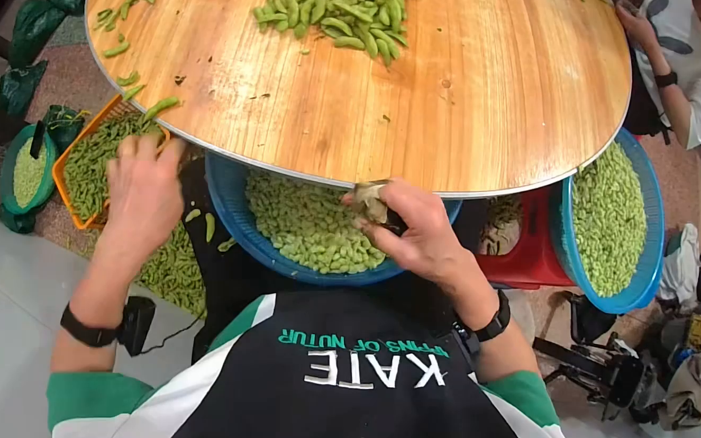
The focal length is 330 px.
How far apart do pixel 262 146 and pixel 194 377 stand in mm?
249

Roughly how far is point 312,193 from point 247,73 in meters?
0.229

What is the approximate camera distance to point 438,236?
0.282 metres

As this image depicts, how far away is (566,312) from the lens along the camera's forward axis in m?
1.137

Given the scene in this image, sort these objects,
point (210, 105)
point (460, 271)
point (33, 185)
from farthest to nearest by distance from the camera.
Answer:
point (33, 185), point (210, 105), point (460, 271)

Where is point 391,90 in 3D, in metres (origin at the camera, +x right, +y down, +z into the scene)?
(0.053, -0.154, 0.368)

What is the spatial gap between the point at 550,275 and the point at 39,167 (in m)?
1.786

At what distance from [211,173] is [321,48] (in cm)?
25.2

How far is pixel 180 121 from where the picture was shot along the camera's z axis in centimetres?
34.2

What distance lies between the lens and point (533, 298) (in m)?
1.137

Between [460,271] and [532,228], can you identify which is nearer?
[460,271]

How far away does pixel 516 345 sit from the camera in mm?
319

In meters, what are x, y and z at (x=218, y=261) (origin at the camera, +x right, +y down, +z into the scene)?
(-0.214, 0.068, 0.497)

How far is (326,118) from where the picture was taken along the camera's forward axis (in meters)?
0.358

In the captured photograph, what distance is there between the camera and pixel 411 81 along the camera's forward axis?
37.2 cm

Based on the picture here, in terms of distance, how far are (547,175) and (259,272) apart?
17.47 inches

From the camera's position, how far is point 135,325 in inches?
10.95

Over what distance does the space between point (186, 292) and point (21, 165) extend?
3.280 feet

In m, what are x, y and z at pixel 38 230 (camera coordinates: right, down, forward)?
(-1.336, 0.011, 0.923)

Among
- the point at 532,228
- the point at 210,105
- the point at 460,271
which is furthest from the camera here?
the point at 532,228

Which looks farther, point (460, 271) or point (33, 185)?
point (33, 185)

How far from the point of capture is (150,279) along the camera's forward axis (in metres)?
0.970
